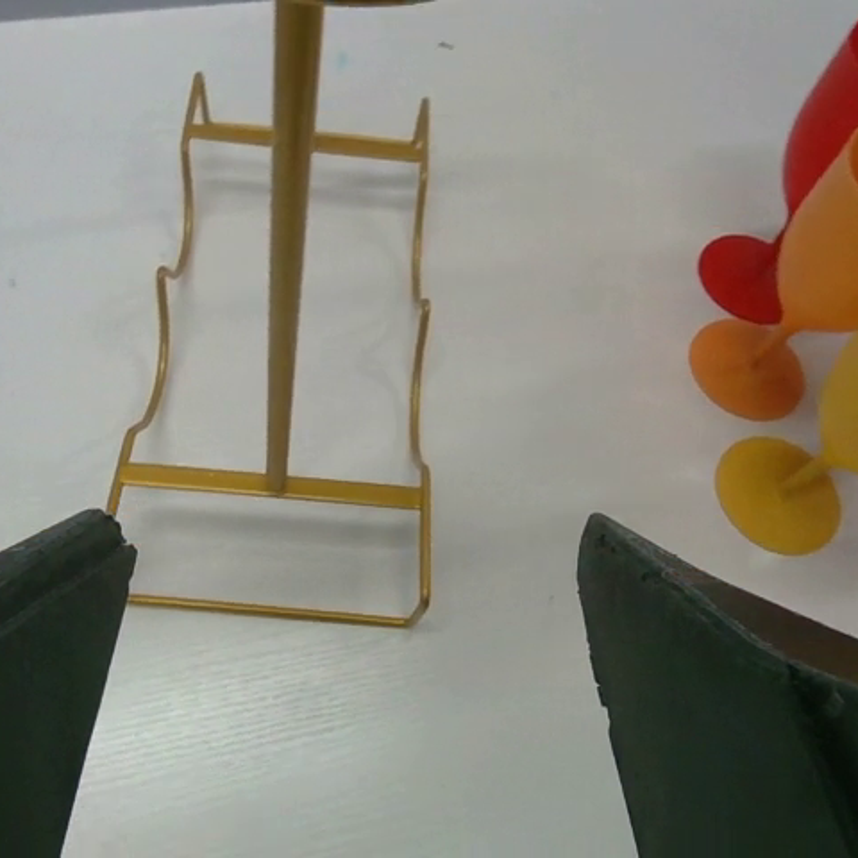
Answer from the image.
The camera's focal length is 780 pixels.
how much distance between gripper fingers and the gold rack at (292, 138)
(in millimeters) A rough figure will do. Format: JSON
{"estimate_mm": 94}
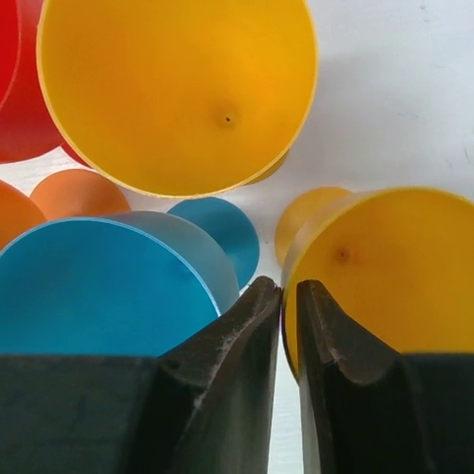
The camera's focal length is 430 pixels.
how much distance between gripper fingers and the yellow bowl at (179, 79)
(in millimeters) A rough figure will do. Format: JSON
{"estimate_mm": 109}
